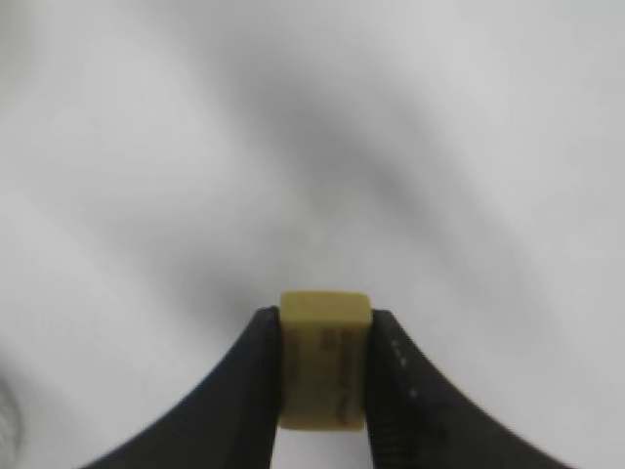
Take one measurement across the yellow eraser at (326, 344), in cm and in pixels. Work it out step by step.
Physical size ~ 3.5 cm
Edges: (326, 291), (326, 430)
Size in the image = 430 - 291 = 139 px
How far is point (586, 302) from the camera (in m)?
0.206
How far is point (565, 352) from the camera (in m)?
0.211
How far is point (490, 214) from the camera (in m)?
0.190
